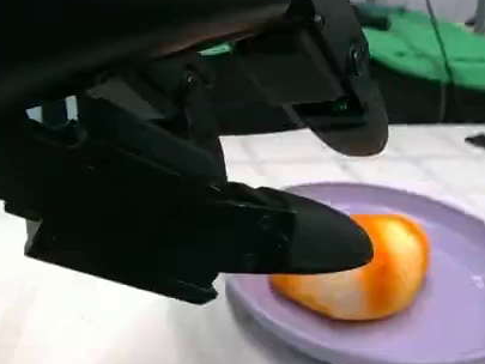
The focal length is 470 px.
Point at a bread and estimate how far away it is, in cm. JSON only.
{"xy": [376, 290], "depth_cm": 25.3}
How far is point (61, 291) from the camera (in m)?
0.28
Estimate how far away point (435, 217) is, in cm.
36.6
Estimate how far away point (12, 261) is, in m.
0.30
